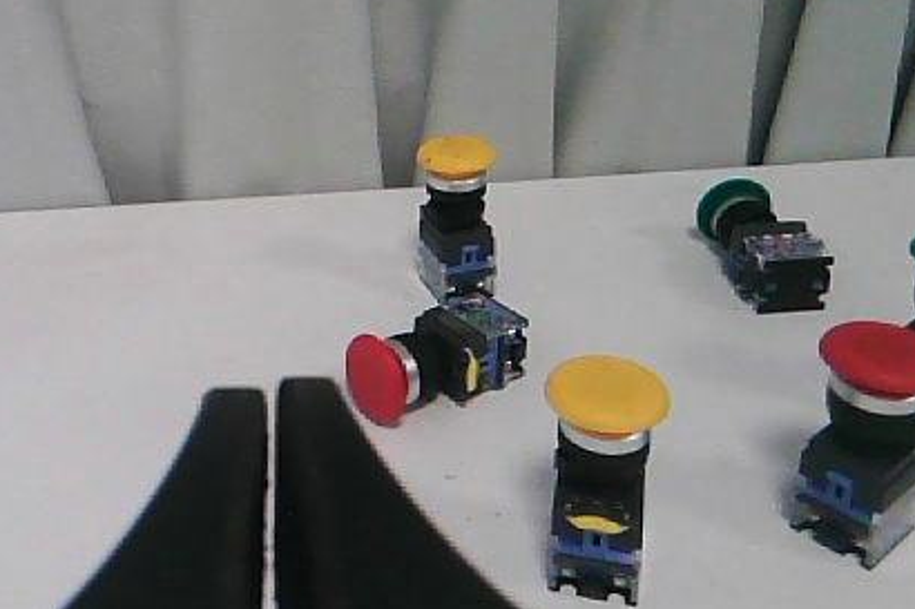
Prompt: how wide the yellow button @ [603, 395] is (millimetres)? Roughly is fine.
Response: About 36 millimetres, judging by the image.

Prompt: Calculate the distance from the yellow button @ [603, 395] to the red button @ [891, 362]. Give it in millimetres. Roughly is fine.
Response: Just about 97 millimetres.

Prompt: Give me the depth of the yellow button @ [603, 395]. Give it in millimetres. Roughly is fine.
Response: Somewhere near 344 millimetres.

